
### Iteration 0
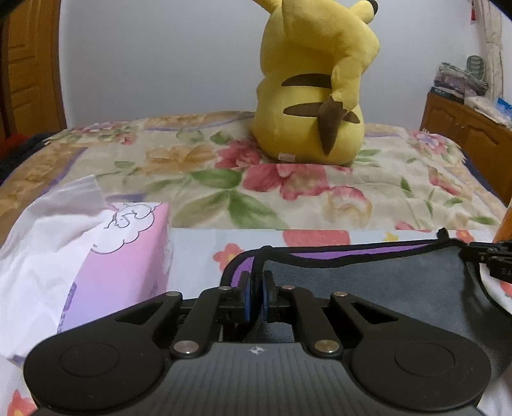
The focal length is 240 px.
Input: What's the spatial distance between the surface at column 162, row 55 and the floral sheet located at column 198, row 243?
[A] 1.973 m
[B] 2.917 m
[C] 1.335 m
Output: [C] 1.335 m
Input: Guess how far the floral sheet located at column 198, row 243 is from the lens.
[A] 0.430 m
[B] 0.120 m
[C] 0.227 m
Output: [C] 0.227 m
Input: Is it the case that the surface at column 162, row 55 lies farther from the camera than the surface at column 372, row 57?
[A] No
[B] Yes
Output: [B] Yes
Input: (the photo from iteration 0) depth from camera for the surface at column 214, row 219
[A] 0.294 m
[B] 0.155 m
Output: [A] 0.294 m
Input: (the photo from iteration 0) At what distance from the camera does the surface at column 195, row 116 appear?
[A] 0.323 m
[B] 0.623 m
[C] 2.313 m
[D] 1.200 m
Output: [B] 0.623 m

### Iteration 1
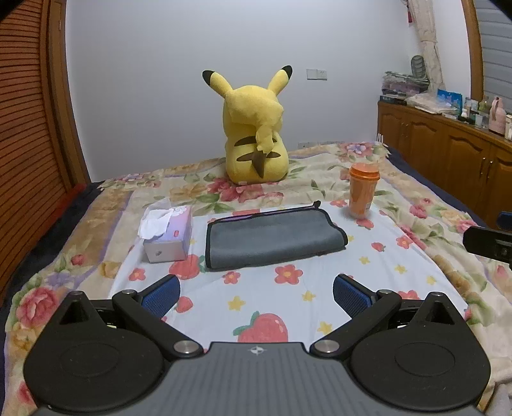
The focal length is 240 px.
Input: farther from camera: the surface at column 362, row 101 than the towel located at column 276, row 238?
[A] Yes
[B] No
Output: [A] Yes
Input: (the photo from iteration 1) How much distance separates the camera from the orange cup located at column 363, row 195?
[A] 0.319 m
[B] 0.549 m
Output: [B] 0.549 m
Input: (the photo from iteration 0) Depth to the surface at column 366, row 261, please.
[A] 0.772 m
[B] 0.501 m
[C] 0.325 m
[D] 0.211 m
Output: [D] 0.211 m
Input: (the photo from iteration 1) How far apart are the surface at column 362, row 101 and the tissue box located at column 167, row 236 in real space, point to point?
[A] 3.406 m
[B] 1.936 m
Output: [B] 1.936 m
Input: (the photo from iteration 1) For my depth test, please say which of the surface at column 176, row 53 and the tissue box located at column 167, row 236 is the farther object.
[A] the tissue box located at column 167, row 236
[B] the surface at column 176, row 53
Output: [B] the surface at column 176, row 53
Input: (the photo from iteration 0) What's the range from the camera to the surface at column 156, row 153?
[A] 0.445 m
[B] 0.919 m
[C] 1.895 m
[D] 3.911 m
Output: [A] 0.445 m
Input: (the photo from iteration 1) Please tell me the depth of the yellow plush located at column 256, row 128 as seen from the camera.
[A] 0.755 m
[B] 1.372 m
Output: [A] 0.755 m
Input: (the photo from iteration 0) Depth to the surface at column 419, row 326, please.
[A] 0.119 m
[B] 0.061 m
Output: [B] 0.061 m
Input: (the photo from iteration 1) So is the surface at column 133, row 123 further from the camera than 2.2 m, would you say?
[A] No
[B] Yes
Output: [A] No
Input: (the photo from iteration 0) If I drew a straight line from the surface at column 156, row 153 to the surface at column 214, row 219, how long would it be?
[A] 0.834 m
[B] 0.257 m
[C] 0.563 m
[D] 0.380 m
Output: [B] 0.257 m
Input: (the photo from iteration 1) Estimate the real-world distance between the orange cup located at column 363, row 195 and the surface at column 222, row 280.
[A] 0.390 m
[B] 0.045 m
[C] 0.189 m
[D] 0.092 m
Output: [A] 0.390 m
